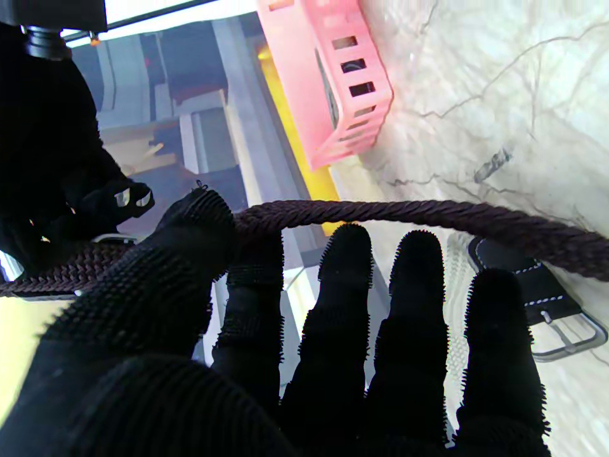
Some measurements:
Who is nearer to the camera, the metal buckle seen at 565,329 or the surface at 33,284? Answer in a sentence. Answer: Comparing how far the metal buckle seen at 565,329 and the surface at 33,284 are from the camera, the nearer is the metal buckle seen at 565,329.
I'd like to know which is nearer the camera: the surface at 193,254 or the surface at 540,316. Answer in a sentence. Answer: Between the surface at 193,254 and the surface at 540,316, the one closer to the camera is the surface at 193,254.
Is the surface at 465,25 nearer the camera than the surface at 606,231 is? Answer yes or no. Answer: no
